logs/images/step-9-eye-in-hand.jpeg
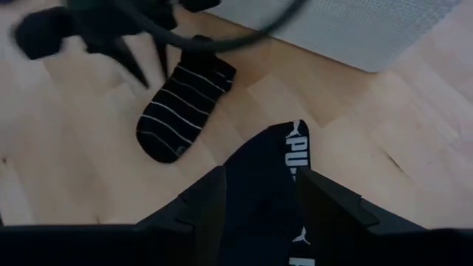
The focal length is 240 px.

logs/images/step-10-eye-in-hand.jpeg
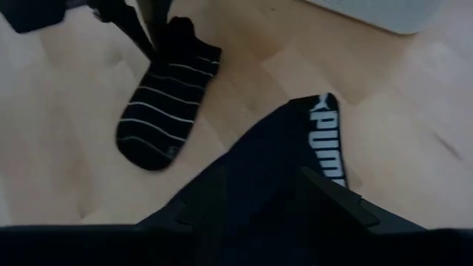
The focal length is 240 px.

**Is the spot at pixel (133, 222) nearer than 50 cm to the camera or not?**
yep

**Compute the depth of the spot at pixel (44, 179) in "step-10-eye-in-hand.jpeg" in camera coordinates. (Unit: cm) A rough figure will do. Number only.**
25

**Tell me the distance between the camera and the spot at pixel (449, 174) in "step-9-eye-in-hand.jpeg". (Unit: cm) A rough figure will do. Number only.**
27

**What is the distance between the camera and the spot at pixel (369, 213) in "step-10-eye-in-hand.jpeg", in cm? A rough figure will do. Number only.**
6

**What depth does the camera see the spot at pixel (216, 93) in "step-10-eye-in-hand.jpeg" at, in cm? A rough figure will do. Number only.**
26

